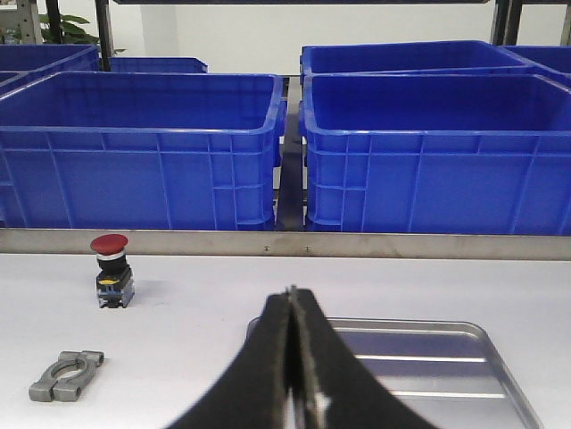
The side of the gripper that the grey metal clamp block near (66, 389) is on is the left.
In the gripper's own frame, the grey metal clamp block near (66, 389)'s up/down displacement from the approach line is 19.7 centimeters down.
Measured along the approach axis, the fingertips are short of the grey metal clamp block near (66, 389) by 18.6 centimeters.
